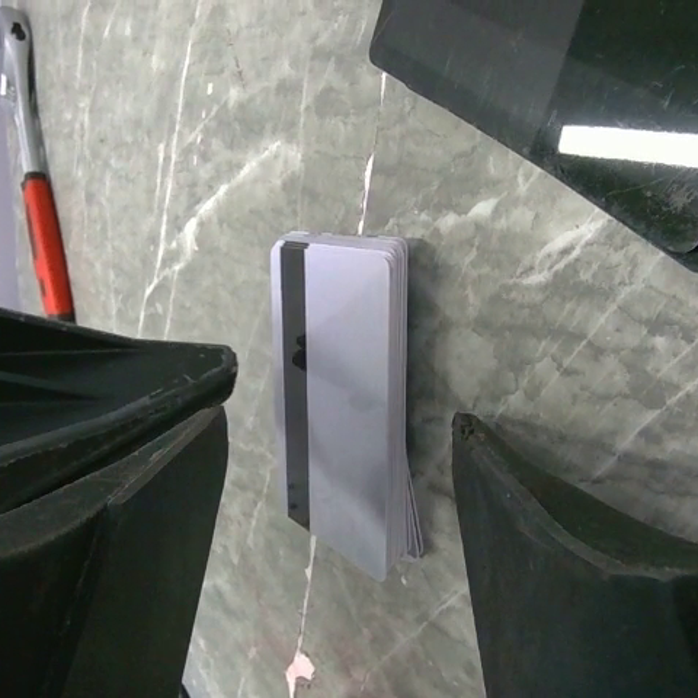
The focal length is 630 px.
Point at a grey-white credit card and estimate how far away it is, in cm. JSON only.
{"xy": [335, 272], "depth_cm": 16.4}
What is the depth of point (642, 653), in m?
0.054
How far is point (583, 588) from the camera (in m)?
0.061
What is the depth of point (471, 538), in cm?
12.3
